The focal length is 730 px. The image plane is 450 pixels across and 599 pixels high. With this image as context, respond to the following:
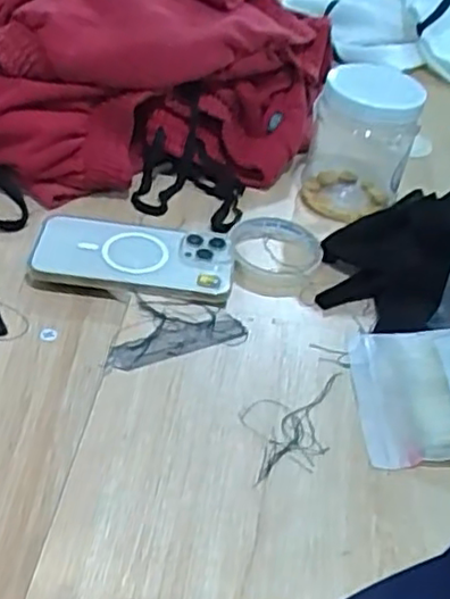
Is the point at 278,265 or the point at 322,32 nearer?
the point at 278,265

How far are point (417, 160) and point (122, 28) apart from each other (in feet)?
1.190

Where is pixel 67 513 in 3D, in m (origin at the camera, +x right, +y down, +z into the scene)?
(-0.086, 0.117, 0.394)

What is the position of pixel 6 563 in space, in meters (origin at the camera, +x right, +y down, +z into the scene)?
(-0.126, 0.152, 0.412)

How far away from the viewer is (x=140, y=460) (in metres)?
0.424

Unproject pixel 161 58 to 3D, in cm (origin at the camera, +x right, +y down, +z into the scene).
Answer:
(-5.8, -22.0, 67.9)

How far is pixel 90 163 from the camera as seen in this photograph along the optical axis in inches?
26.42

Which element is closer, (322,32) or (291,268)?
(291,268)

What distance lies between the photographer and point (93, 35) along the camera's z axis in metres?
0.671

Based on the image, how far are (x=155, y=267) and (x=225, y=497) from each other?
23.6 cm

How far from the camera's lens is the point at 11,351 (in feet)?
1.772

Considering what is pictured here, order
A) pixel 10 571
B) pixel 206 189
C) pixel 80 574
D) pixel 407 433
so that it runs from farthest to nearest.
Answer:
pixel 206 189 → pixel 407 433 → pixel 10 571 → pixel 80 574

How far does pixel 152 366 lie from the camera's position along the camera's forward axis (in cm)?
48.2

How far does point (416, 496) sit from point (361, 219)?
327 millimetres

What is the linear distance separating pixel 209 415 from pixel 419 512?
0.139 m

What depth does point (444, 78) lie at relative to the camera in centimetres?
103.7

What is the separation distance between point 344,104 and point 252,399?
1.057ft

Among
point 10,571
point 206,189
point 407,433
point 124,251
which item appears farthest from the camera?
point 206,189

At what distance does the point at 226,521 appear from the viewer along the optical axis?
402mm

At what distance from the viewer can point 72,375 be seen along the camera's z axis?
0.519 m

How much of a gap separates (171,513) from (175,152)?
411 mm

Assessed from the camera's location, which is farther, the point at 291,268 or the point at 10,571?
the point at 291,268

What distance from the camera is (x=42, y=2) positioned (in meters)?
0.680
